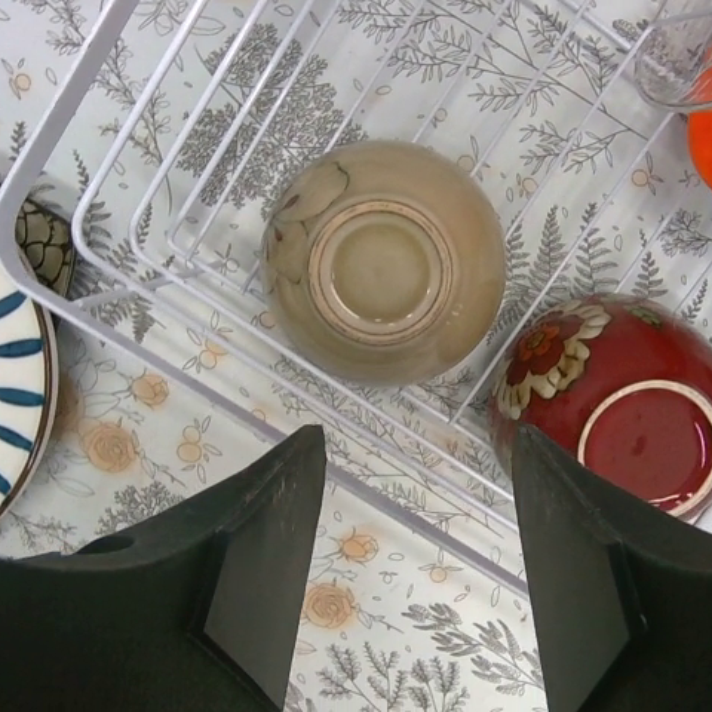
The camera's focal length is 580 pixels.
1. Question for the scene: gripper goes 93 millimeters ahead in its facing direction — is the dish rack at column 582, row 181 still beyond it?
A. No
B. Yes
B
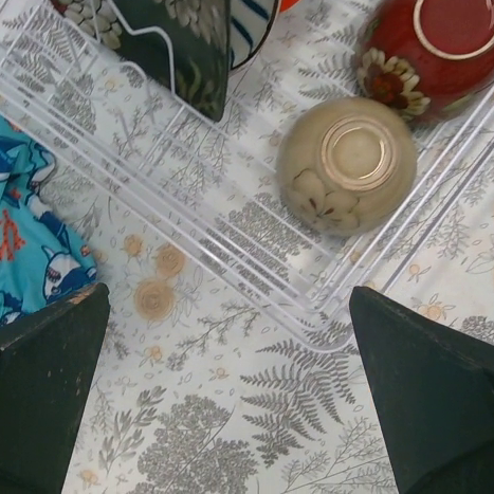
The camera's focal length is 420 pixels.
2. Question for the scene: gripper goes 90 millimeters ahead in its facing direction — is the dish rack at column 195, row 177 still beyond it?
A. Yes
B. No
A
